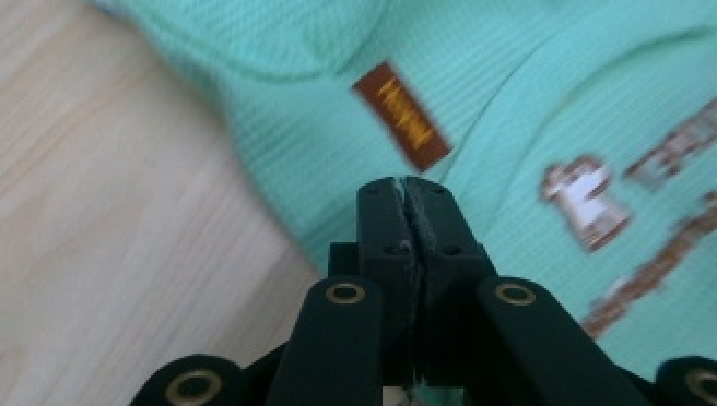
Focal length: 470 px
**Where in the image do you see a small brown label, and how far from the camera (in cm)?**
column 401, row 129, 10.3cm

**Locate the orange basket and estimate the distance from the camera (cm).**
Not visible

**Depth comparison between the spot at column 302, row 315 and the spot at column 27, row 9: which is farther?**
The spot at column 27, row 9

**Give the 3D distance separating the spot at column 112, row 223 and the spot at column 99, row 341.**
About 2.8cm

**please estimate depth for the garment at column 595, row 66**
About 11.5cm

